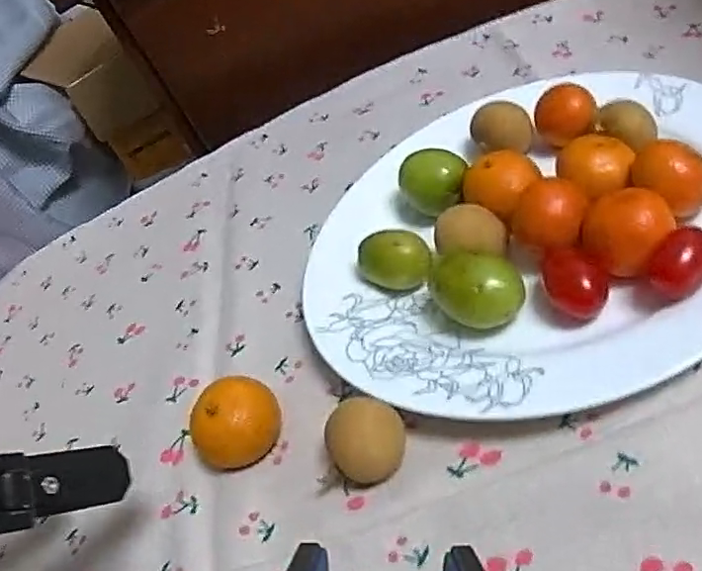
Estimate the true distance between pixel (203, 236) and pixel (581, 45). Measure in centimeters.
24.3
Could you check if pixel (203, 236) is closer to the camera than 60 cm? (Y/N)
Y
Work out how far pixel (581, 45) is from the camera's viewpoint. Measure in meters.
0.397
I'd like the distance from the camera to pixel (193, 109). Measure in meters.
0.546
